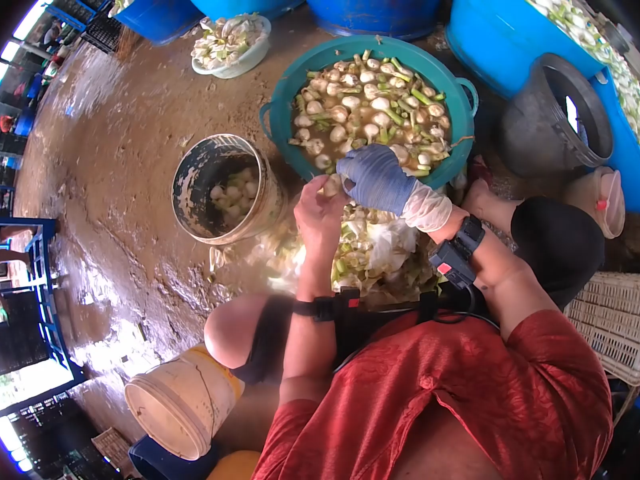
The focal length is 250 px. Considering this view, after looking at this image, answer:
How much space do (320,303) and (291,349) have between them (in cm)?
8.2

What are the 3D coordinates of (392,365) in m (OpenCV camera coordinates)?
(0.082, 0.140, 0.241)

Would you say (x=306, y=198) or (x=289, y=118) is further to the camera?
(x=289, y=118)

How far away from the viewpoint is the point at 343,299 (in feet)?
1.194

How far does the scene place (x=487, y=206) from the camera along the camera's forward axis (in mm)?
517

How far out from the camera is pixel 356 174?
0.978ft

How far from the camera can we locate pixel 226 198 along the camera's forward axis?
67.5 cm

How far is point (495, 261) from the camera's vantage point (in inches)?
10.38

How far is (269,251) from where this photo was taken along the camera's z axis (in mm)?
705

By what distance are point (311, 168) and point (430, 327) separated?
0.451 m

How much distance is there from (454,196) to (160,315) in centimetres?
111.7

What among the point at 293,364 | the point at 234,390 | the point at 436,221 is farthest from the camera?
the point at 234,390

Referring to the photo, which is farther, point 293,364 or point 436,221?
point 293,364

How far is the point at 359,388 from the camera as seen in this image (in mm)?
232

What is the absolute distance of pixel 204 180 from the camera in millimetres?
620

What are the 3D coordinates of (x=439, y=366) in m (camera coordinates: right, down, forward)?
(0.125, 0.132, 0.209)

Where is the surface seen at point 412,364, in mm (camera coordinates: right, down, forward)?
(101, 136, 228)

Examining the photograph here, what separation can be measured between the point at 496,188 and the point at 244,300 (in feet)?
2.523

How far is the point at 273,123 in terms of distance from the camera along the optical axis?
55.5 centimetres

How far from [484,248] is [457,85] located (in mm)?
516

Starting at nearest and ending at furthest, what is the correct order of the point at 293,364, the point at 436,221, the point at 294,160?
the point at 436,221
the point at 293,364
the point at 294,160

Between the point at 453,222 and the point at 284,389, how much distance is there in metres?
0.330
